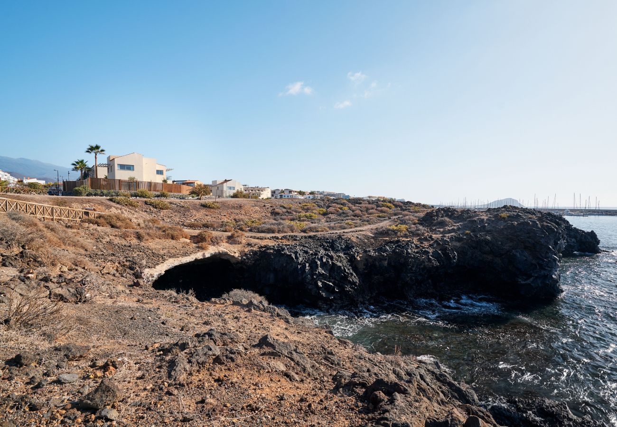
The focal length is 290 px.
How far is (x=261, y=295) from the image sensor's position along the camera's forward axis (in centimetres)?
2303

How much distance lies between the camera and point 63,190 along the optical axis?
39.8 metres

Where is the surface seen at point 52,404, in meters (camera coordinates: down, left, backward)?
(3.43, 4.58, -5.19)

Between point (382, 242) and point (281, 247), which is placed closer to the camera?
point (281, 247)

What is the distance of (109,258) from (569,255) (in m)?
56.4

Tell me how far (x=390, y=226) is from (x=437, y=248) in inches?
327

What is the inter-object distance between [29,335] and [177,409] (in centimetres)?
489

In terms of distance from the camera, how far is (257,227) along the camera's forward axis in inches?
1315

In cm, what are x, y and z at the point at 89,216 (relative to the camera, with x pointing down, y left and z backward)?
(25, 1780, -2361)

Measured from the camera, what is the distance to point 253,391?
6.82m

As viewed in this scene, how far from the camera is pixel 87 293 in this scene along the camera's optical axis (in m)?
12.0

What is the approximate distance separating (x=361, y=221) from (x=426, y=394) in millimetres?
32677

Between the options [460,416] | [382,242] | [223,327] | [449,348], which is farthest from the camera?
[382,242]

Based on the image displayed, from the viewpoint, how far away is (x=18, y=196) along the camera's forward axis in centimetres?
2528

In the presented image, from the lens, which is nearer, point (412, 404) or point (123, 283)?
point (412, 404)

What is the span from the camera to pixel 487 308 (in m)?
22.7

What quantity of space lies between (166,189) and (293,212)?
2103 centimetres

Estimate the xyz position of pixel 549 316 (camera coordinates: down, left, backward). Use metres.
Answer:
(7.32, -17.12, -20.56)

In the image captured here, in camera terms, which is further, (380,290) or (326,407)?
(380,290)

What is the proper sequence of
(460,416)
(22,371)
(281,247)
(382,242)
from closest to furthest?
(22,371)
(460,416)
(281,247)
(382,242)

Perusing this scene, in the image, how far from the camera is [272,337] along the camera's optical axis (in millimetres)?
9711

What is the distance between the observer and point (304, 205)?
53781 mm

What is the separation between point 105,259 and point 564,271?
44.9 m
